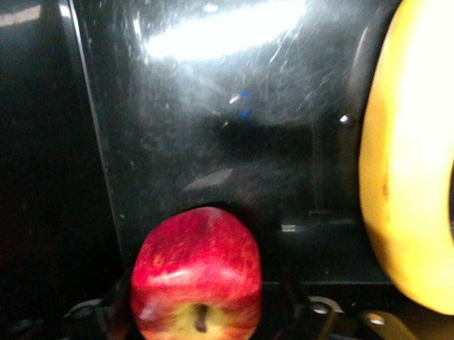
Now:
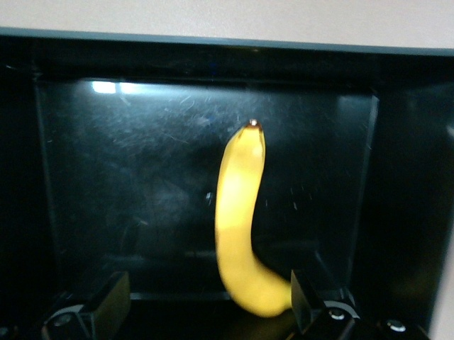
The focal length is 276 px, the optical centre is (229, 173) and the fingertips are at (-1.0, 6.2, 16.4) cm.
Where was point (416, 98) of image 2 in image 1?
out of view
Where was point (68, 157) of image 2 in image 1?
[119, 66]
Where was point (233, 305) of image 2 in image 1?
[393, 292]
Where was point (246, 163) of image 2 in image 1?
out of view
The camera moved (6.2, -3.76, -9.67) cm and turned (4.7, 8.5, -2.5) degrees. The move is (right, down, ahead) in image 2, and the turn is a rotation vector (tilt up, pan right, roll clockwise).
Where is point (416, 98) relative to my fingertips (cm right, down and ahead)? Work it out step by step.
Match in image 1: out of view, so can't triangulate
Estimated depth ≈ 20.4 cm
Right of the camera ≈ 14.0 cm
Down from the camera ≈ -5.6 cm
From the fingertips = (right, down, depth) − fingertips = (14.0, -5.6, 20.4) − (-1.0, 6.2, 16.4) = (15.0, -11.8, 4.0) cm
Would closing now pinch that exact spot? no
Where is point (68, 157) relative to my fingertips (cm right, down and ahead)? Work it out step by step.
Match in image 1: (119, 66)
Lens distortion: small
With the camera's turn undone = (119, 66) rotated by (-4.7, -8.5, 2.5) degrees = (77, 79)
Parallax in y = 79 − 157 = -78 px
Pixels from centre = 79 − 173 = -94 px
Depth = (focal length × move down − pixels from centre × move ahead) / parallax = (276 × (-3.76) − (-94) × (-9.67)) / (-78) = (-1037.76 − 908.98) / (-78) = -1946.74 / (-78) = 25.0 cm
Right of the camera = (x − centre x) × depth / focal length = (68 − 229) × 25.0 / 276 = -14.6 cm
Down from the camera = (y − centre y) × depth / focal length = (157 − 173) × 25.0 / 276 = -1.4 cm
From the fingertips = (right, down, depth) − fingertips = (-14.6, -1.4, 25.0) − (-1.0, 6.2, 16.4) = (-13.6, -7.6, 8.6) cm
Would closing now pinch that exact spot? no
